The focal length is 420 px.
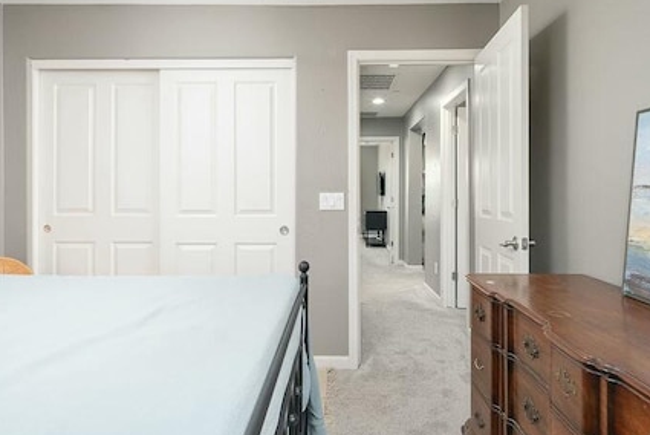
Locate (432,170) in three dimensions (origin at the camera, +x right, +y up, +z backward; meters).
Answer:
(1.32, 0.59, -5.22)

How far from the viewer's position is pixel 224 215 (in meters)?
2.94

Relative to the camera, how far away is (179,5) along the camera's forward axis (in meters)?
2.80

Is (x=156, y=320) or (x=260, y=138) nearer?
(x=156, y=320)

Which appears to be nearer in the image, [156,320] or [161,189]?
[156,320]

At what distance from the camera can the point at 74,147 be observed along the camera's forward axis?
2.95 meters

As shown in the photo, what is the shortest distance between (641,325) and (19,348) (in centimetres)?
163

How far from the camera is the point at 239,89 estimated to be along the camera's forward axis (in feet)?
9.49

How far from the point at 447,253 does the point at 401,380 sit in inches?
80.4

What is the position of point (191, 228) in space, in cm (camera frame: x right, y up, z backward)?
(-95, -8, -293)

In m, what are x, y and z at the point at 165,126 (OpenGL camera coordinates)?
(-1.12, 0.64, -2.88)

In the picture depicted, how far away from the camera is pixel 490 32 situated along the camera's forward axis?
2.84 metres

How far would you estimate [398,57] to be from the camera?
9.31 ft

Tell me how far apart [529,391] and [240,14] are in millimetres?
2719

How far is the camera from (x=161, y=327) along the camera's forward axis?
1222 millimetres

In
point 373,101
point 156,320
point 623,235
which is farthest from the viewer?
point 373,101

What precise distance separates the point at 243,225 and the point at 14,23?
2.11m

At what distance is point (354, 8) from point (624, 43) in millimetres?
1701

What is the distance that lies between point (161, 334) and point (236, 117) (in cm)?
204

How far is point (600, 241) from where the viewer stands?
70.9 inches

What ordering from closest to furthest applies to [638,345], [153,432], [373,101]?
[153,432]
[638,345]
[373,101]

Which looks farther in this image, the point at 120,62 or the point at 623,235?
the point at 120,62

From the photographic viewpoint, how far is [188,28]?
2816mm
